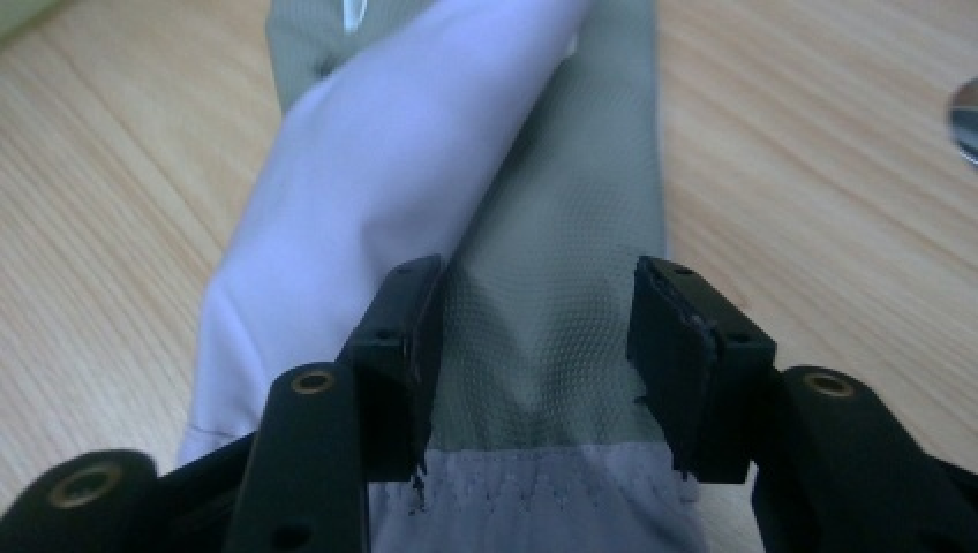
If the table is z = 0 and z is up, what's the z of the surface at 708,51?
around 0 centimeters
